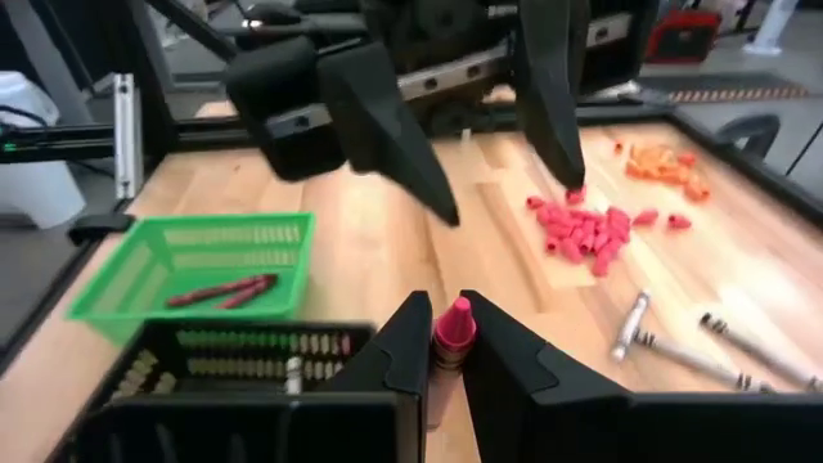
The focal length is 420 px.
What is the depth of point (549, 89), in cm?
15.0
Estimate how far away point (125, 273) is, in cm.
32.5
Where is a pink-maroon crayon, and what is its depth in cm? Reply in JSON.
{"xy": [455, 328], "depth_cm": 8.5}
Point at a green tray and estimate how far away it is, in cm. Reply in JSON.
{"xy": [184, 252], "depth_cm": 37.0}
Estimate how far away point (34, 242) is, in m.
1.576
